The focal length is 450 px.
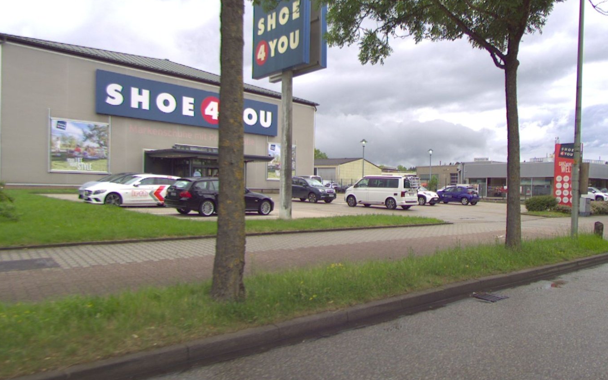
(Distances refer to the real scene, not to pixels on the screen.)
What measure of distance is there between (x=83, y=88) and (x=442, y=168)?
194ft

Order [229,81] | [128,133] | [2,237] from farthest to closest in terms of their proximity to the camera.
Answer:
1. [128,133]
2. [2,237]
3. [229,81]

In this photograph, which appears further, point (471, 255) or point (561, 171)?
point (561, 171)

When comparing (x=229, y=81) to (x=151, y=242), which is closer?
(x=229, y=81)

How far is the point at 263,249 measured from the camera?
9796mm

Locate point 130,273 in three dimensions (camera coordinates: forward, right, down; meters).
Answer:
(7.18, -2.67, 1.26)

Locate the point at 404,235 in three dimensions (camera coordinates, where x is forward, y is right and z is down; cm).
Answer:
(1305, 300, 129)

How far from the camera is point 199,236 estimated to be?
11.4 metres

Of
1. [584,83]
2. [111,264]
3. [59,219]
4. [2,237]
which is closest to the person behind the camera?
[111,264]

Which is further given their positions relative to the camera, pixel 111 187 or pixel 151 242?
pixel 111 187

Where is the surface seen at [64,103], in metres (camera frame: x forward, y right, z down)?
(35.04, -17.69, -6.20)

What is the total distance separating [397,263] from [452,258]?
1388 millimetres

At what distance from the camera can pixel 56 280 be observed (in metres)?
6.69

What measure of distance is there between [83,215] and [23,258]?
6199 mm

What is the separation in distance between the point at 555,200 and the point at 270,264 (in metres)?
23.7

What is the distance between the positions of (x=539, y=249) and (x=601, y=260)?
6.88ft

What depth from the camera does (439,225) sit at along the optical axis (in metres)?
16.1

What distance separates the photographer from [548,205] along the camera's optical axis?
86.2 feet

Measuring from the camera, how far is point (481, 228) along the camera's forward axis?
616 inches

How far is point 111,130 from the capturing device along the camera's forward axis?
1469 inches

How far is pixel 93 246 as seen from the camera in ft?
31.4

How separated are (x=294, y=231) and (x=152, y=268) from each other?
595 cm

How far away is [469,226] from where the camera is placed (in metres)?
16.1
